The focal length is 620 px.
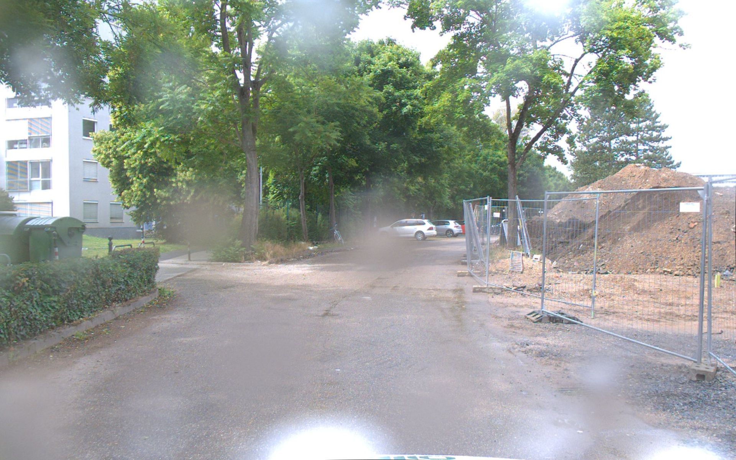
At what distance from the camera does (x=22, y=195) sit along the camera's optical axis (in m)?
48.0

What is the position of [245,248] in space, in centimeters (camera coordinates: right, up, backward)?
(-425, -71, -2038)

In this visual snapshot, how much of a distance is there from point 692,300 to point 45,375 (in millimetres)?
10895

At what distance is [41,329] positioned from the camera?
285 inches

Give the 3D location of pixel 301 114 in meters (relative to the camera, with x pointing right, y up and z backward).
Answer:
(-2.57, 3.80, -22.04)

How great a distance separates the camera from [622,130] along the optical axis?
251 ft

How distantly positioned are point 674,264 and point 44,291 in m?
15.0

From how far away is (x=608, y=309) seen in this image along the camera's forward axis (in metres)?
10.6

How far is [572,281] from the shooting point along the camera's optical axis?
15.1m

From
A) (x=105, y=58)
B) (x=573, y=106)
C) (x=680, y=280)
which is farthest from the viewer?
(x=573, y=106)

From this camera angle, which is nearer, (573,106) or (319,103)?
(573,106)

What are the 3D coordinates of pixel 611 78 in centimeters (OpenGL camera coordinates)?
(681, 405, -1775)

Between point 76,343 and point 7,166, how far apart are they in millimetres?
48261

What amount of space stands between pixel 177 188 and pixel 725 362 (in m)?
31.2

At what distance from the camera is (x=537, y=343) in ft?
26.6

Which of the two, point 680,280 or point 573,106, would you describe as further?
point 573,106

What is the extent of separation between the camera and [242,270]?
18360 mm

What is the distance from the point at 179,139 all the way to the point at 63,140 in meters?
32.0

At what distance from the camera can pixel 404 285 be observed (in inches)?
585

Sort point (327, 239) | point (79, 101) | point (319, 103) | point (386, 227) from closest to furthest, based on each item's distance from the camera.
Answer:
1. point (79, 101)
2. point (319, 103)
3. point (327, 239)
4. point (386, 227)

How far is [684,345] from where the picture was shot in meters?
8.16

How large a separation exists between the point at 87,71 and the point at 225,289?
18.5 feet

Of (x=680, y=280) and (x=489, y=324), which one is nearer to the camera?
(x=489, y=324)
